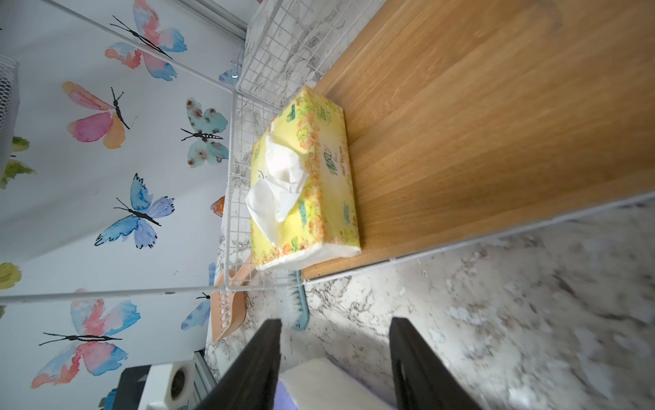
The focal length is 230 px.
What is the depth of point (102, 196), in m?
0.433
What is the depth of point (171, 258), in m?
0.499
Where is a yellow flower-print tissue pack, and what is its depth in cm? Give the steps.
Location: (278, 201)
Opposite edges: (251, 184), (350, 171)
Apparent size = √((350 - 251)² + (184 - 171)²) = 100 px
Physical size ≈ 7.8 cm
Depth = focal length × physical size / apparent size = 230 × 7.8 / 100 = 17.9 cm
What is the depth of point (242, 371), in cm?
6.6
